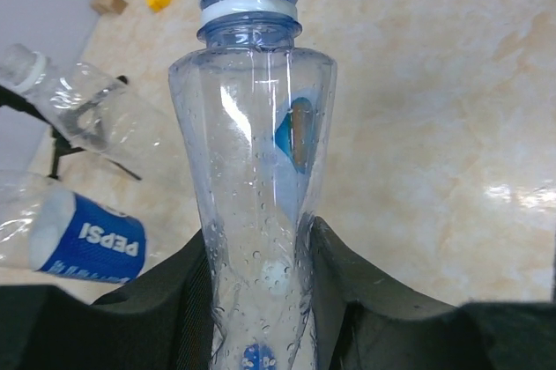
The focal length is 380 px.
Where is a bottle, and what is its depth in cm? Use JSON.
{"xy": [14, 220], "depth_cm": 24.6}
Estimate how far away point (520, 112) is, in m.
0.278
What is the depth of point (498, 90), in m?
0.292
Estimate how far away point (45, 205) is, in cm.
26.1
